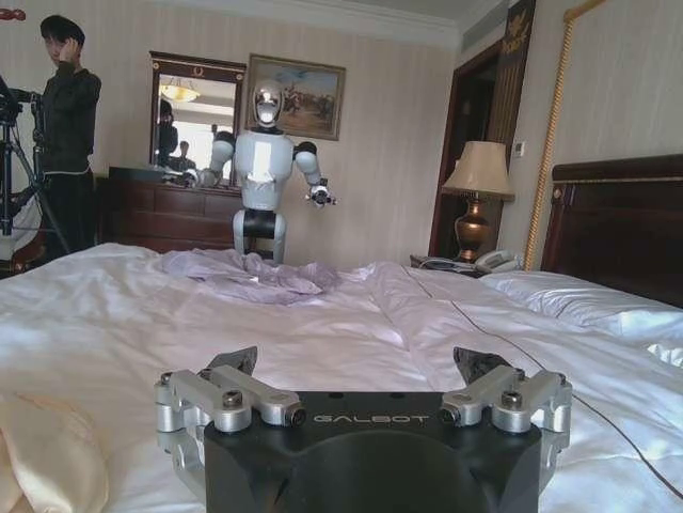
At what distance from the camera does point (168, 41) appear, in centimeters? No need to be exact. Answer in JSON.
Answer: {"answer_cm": 337}
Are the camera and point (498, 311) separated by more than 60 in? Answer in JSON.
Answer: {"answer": false}
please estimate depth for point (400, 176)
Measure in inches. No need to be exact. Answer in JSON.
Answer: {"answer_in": 149}
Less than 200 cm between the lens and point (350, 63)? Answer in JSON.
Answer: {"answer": false}
